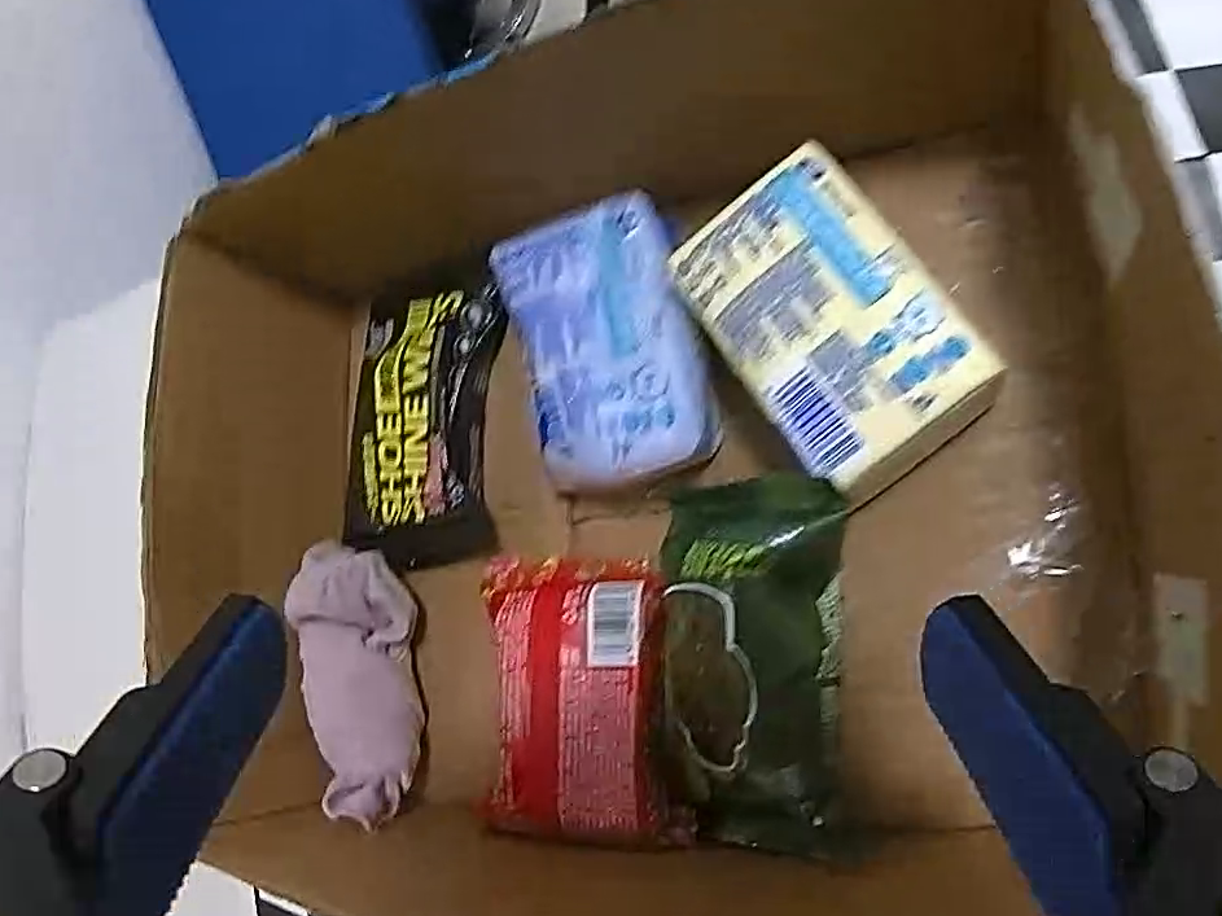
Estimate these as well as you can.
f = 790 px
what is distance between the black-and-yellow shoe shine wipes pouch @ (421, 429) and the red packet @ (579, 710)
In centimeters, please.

13.1 cm

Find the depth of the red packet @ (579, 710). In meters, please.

0.244 m

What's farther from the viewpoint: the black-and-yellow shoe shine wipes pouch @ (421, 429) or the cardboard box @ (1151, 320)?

The black-and-yellow shoe shine wipes pouch

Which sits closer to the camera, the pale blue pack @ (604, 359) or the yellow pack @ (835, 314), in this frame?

The yellow pack

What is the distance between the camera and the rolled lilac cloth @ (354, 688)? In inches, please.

11.2 in

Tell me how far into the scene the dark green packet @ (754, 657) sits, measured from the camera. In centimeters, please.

21.3 cm

